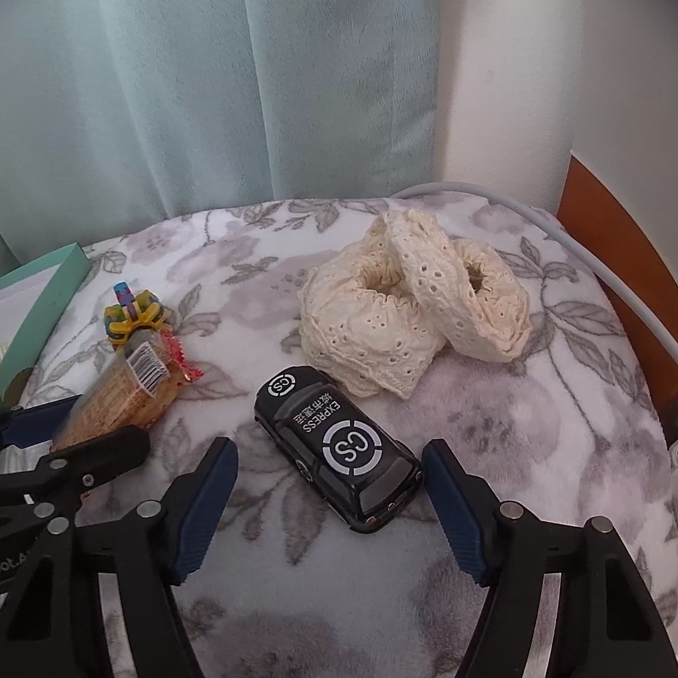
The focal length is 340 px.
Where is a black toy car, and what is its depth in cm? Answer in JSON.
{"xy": [367, 474], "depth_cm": 9.3}
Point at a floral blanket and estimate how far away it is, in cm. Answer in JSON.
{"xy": [291, 593], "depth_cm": 9.3}
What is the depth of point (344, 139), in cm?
20.3
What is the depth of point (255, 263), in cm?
20.5
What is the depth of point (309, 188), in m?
0.238
